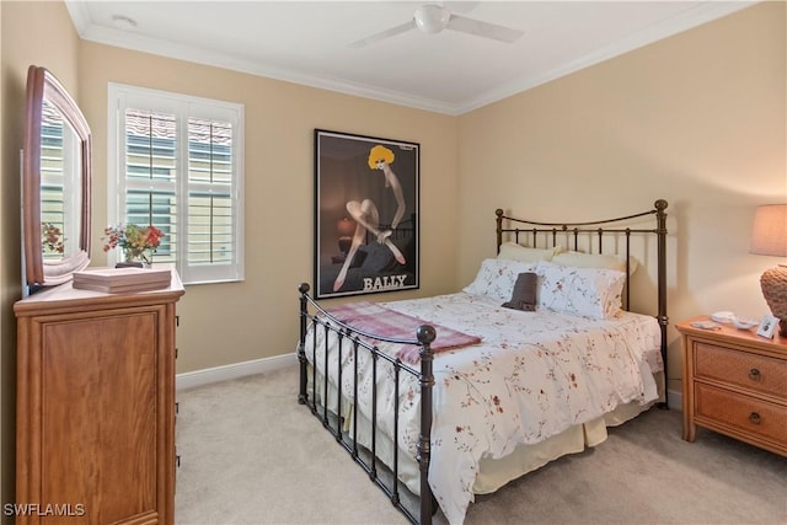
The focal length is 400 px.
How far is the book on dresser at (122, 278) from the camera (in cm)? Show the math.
Edges: (71, 281), (172, 276)
Real span ~ 37.7 cm
Apparent span = sqrt((172 - 71)**2 + (281 - 276)**2) = 101 px
Distance = focal length * real span / apparent span = 400 * 37.7 / 101 = 149.3 cm
